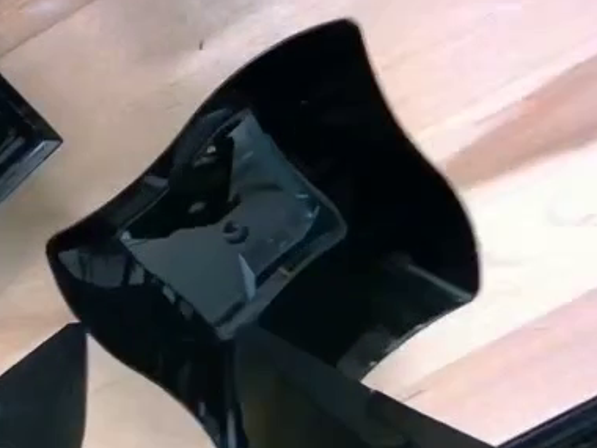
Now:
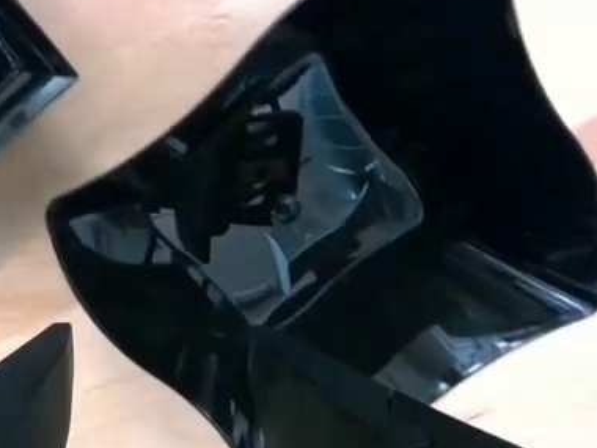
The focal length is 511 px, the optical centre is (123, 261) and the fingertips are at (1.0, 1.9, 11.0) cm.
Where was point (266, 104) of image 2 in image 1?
[211, 152]
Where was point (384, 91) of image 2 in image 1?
[299, 138]
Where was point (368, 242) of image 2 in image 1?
[306, 254]
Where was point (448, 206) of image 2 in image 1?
[365, 222]
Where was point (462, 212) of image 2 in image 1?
[375, 226]
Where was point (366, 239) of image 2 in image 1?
[304, 252]
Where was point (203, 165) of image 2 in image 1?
[168, 201]
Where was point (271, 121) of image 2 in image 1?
[217, 163]
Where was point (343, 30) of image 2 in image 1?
[263, 94]
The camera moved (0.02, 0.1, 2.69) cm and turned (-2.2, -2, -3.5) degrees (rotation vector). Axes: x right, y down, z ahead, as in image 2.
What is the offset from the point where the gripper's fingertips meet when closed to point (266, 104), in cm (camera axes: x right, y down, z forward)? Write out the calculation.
Match in image 1: (211, 152)
Lens distortion: small
Without the rotation = (211, 152) rotated by (2.2, 2, 3.5) degrees = (238, 137)
Disparity in y = 137 − 104 = 33 px
Pixels from centre = 137 − 261 = -124 px
Depth = (focal length × move down − pixels from centre × move ahead) / disparity = (511 × 0.1 − (-124) × 2.69) / 33 = (51.1 − (-333.56)) / 33 = 384.66 / 33 = 11.7 cm
Right of the camera = (x − centre x) × depth / focal length = (266 − 123) × 11.7 / 511 = 3.3 cm
Down from the camera = (y − centre y) × depth / focal length = (104 − 261) × 11.7 / 511 = -3.6 cm
Offset = (right, down, depth) − fingertips = (3.3, -3.6, 11.7) − (1.0, 1.9, 11.0) = (2.3, -5.5, 0.7) cm
If I closed now, would that point be between the fingertips? no
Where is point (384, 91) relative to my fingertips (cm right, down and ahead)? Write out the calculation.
Match in image 1: (299, 138)
Lens distortion: small
Without the rotation = (299, 138) rotated by (2.2, 2, 3.5) degrees = (329, 127)
Disparity in x = 329 − 384 = -55 px
Pixels from centre = 329 − 123 = 206 px
Depth = (focal length × move right − pixels from centre × move ahead) / disparity = (511 × 0.02 − 206 × 2.69) / (-55) = (10.22 − 554.14) / (-55) = -543.92 / (-55) = 9.9 cm
Right of the camera = (x − centre x) × depth / focal length = (384 − 123) × 9.9 / 511 = 5.1 cm
Down from the camera = (y − centre y) × depth / focal length = (91 − 261) × 9.9 / 511 = -3.3 cm
Offset = (right, down, depth) − fingertips = (5.1, -3.3, 9.9) − (1.0, 1.9, 11.0) = (4.1, -5.2, -1.1) cm
If I closed now, would that point be between the fingertips? no
